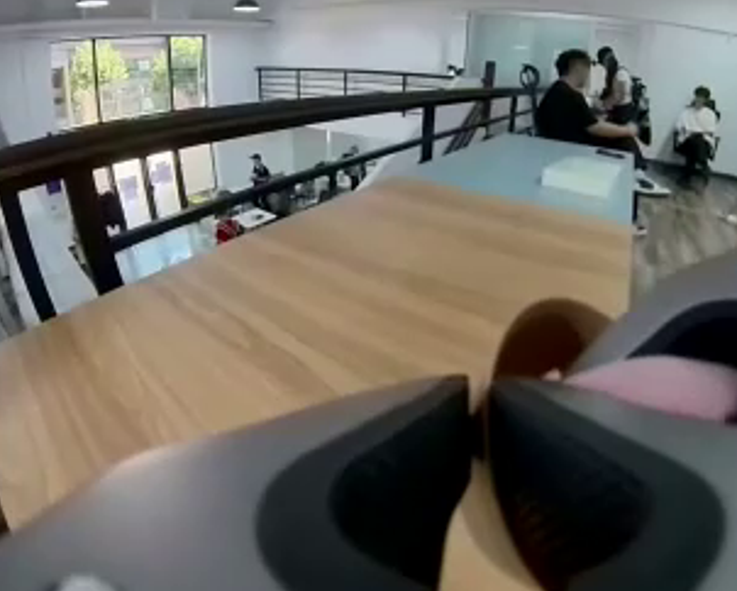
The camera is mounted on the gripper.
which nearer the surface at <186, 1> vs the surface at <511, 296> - the surface at <511, 296>
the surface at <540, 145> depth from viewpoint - 1.74 m
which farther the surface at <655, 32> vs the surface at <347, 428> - the surface at <655, 32>
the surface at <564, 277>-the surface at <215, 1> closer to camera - the surface at <564, 277>
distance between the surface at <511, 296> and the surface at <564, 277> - 0.14 m
